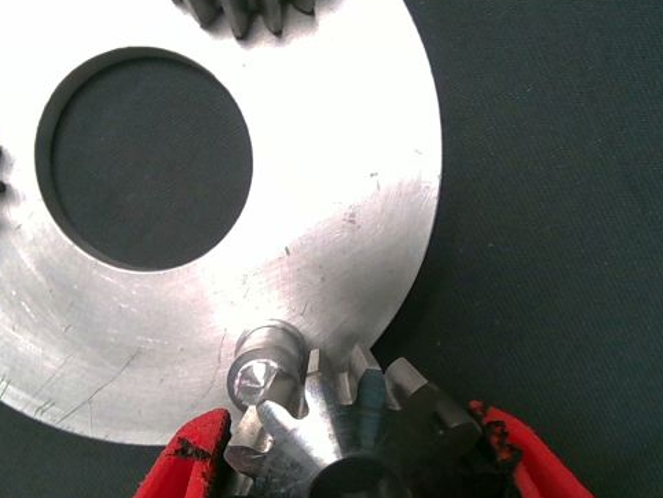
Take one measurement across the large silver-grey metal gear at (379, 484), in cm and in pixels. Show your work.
Real span ≈ 3.5 cm
Edges: (237, 478), (467, 488)
Span in pixels = √((467 − 237)² + (488 − 478)²) = 230 px
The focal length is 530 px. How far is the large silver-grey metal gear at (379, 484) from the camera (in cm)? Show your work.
Distance = focal length × real span ÷ span in pixels = 530 × 3.5 ÷ 230 = 8.1 cm
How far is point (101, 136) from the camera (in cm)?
12.8
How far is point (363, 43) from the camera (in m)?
0.12
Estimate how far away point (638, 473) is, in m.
0.14
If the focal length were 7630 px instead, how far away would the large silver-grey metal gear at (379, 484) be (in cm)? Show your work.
Distance = focal length × real span ÷ span in pixels = 7630 × 3.5 ÷ 230 = 116.1 cm
